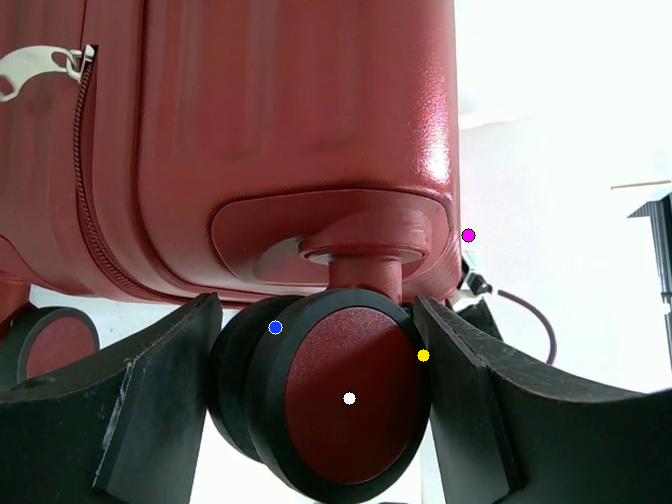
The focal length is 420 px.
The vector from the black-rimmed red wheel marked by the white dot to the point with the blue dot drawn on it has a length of 27 millimetres.
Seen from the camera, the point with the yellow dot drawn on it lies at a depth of 119 millimetres.
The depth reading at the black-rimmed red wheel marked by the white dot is 109 millimetres.
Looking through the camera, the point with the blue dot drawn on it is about 110 millimetres away.
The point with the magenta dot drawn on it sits 972 millimetres from the camera.
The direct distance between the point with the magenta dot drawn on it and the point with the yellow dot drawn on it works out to 901 millimetres.
